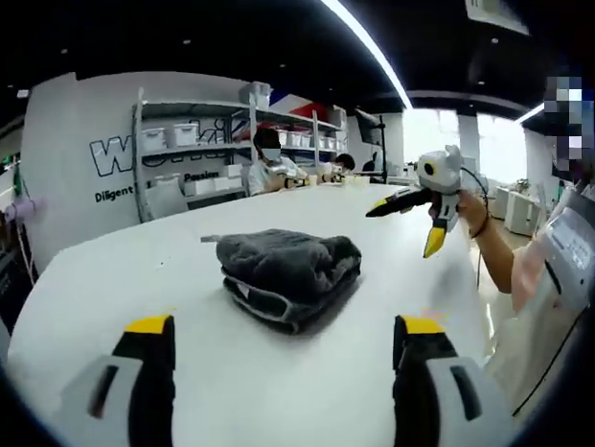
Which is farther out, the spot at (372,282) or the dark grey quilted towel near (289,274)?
spot at (372,282)
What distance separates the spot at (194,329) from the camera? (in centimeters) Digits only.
20.9
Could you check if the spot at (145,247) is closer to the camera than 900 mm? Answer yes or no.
Yes
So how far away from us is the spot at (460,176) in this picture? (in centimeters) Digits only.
24.4
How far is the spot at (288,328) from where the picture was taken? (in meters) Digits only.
0.222
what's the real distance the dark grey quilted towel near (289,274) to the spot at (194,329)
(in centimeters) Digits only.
14.8
